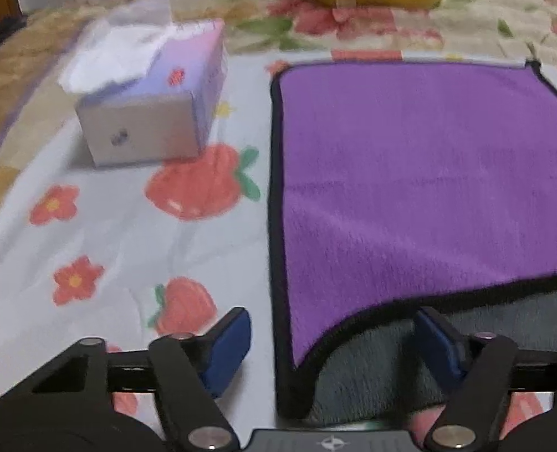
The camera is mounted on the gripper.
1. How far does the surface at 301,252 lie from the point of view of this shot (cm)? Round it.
22
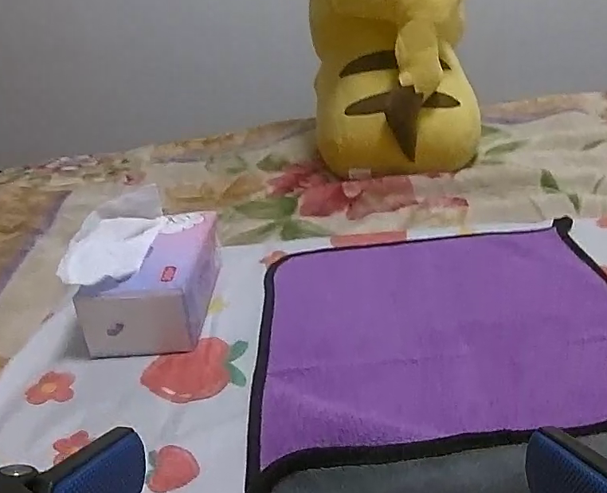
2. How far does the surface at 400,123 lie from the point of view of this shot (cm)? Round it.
75
